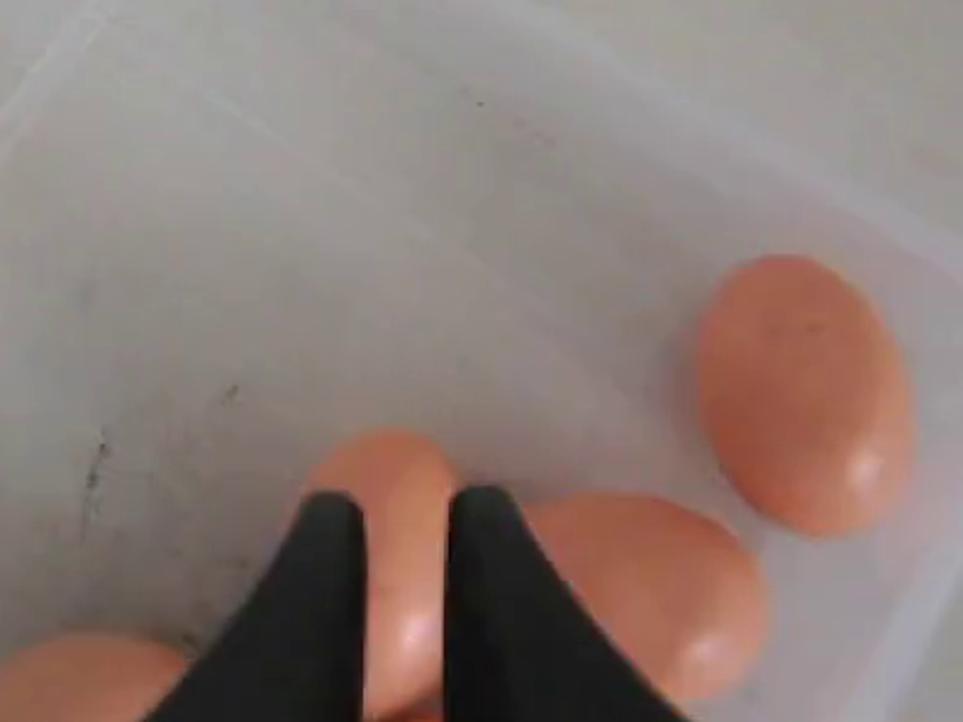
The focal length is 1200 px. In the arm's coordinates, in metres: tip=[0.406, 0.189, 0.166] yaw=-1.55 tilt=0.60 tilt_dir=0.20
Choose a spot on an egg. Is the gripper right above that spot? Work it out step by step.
Egg: pixel (401, 467)
Going straight down, the gripper lands at: (478, 556)
Error right in the picture ≈ -0.015 m
Error up in the picture ≈ 0.018 m
Picture right, in the arm's axes = (cos(yaw), sin(yaw)) = (cos(-1.55), sin(-1.55)) = (0.021, -1.000)
Picture up, in the arm's axes = (-sin(yaw), cos(yaw)) = (1.000, 0.021)
Move = error right × picture right + error up × picture up = -0.015 × (0.021, -1.000) + 0.018 × (1.000, 0.021) = (0.018, 0.015) m
Target = tip + move = (0.406, 0.189) + (0.018, 0.015) = (0.424, 0.204) m
Distance to move = √(0.018² + 0.015²) = 0.023 m
Lined up (within 0.02 m)? 0.023 ≥ 0.02, so no
